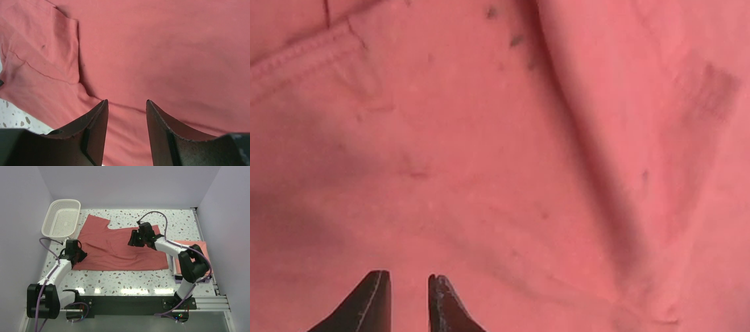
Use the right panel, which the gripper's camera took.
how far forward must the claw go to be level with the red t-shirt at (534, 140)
0.081 m
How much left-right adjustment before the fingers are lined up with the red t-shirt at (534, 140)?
0.050 m right
